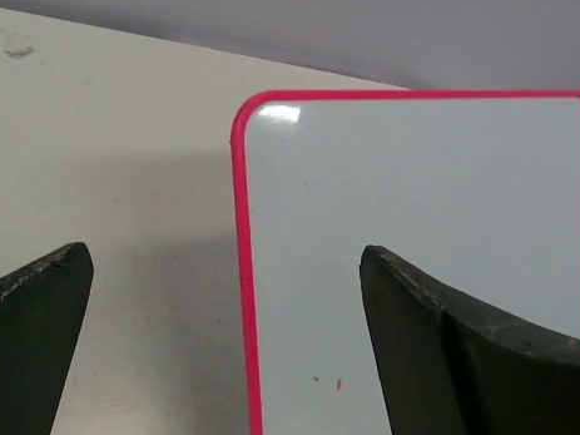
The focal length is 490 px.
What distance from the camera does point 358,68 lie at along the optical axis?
2.095 feet

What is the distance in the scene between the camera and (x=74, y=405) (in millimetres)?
308

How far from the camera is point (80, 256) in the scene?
13.8 cm

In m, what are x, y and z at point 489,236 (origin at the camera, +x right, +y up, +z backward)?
(0.145, -0.013, -0.375)

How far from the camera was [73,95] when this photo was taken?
16.97 inches

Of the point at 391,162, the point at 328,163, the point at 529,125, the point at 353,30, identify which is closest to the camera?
the point at 328,163

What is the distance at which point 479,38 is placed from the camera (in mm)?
637

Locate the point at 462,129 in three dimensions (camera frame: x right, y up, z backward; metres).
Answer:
(0.118, 0.061, -0.348)

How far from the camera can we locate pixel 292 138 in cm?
27.0

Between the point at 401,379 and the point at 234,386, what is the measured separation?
27.0cm

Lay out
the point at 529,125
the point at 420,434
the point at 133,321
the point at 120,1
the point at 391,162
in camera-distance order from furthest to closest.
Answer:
the point at 120,1 → the point at 529,125 → the point at 133,321 → the point at 391,162 → the point at 420,434

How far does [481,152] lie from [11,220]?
0.347 m

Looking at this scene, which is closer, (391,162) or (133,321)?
(391,162)

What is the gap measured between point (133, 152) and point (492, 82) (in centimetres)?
53.6

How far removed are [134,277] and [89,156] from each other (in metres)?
0.118

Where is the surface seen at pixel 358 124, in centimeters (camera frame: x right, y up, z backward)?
(4.0, 5.5, -29.6)

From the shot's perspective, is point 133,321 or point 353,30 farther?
point 353,30

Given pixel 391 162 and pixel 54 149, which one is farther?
pixel 54 149

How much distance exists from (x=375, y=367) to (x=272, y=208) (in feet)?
0.424

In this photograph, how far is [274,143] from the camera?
26.4 cm

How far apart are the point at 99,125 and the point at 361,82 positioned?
355 millimetres

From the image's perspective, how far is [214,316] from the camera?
1.260 ft

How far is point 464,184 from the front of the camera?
355 mm
